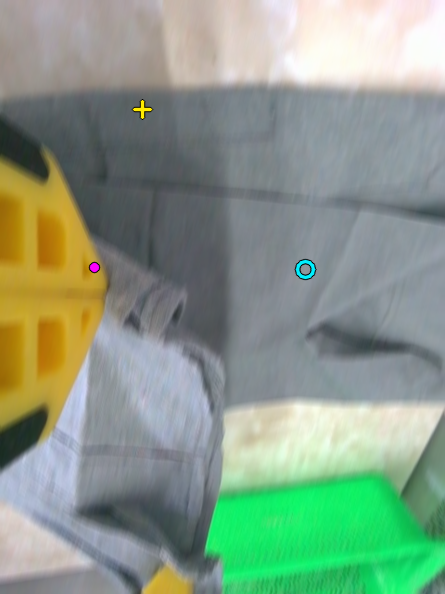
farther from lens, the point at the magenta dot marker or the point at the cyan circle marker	point at the cyan circle marker
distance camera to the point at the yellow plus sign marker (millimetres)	188
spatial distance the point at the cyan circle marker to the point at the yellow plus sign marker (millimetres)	136
